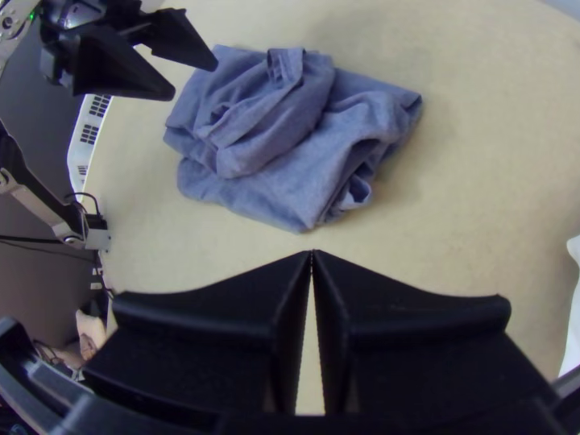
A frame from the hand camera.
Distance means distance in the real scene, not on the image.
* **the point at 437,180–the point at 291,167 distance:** 0.126 m.
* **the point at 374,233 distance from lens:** 0.241 m.
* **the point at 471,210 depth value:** 0.195 m.
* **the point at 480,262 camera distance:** 0.190 m.
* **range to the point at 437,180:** 0.212 m.
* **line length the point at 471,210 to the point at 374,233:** 0.090 m.
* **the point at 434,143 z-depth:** 0.212 m.
